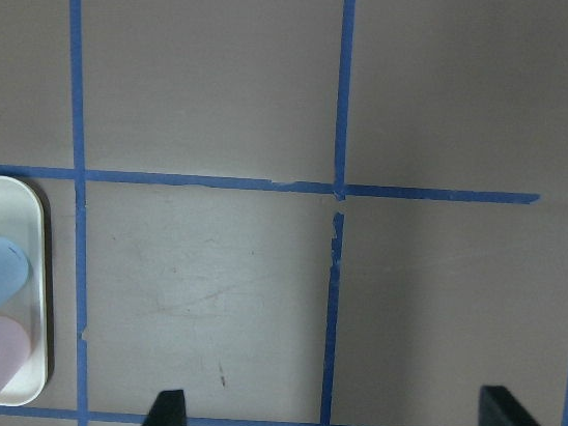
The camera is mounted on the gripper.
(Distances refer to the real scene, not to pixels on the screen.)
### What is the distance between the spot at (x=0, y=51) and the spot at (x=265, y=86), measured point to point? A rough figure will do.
24 cm.

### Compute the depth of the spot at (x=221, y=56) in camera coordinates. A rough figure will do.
44 cm.

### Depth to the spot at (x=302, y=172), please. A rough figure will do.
45 cm.

